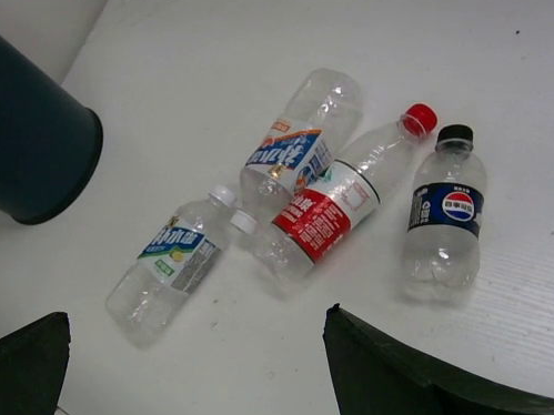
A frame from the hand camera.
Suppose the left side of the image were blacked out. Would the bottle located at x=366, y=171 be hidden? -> no
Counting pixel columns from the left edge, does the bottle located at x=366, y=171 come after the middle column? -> yes
